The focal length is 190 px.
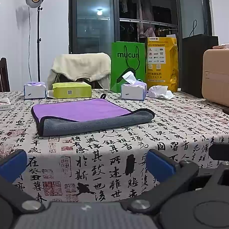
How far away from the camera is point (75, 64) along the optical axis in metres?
1.710

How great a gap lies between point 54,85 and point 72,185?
24.12 inches

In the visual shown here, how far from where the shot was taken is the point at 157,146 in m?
0.360

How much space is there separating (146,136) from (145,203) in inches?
13.70

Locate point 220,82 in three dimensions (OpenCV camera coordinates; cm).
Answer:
(44.8, -12.5, 67.9)

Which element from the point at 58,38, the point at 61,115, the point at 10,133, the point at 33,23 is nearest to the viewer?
the point at 10,133

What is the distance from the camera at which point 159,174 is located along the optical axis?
118 mm

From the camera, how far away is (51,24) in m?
2.010

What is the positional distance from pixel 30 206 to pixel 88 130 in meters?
0.362

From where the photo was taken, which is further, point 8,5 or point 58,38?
point 58,38

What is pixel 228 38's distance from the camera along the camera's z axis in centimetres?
276.1

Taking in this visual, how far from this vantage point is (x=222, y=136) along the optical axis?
0.404 m

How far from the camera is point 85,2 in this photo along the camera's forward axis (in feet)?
7.146

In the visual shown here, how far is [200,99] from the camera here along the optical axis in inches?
34.12

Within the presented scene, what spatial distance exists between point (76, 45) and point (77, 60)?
0.724 meters

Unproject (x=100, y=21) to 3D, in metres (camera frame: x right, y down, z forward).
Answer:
(-0.156, -1.267, 2.314)

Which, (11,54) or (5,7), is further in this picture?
(11,54)
